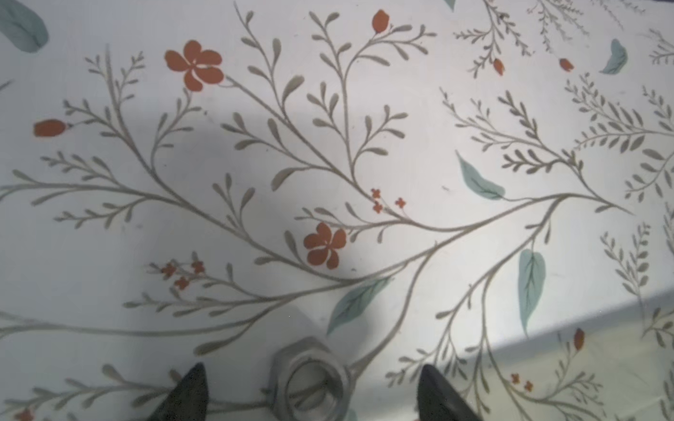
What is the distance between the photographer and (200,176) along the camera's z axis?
106 mm

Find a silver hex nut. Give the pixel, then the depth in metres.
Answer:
[312, 393], 0.108 metres

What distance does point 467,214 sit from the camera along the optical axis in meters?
0.139

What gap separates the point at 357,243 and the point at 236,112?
6.3 cm

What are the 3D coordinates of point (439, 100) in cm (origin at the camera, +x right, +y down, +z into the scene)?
(4.4, -4.5, 14.4)

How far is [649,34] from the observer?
0.657ft

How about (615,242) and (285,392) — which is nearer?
(285,392)

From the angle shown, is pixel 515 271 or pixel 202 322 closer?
pixel 202 322

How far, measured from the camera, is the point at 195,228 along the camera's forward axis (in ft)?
0.338

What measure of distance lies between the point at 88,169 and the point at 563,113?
205 mm

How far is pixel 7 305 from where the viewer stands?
8.4cm

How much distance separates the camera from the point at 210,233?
10.4cm

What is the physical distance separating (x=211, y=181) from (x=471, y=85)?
12.1 centimetres

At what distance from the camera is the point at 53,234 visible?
9.0 centimetres

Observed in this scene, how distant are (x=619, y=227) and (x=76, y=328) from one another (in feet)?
0.739

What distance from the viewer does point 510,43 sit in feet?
0.534

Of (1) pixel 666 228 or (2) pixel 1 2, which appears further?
(1) pixel 666 228

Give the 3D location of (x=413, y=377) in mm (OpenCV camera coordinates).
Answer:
(27, 56, 120)
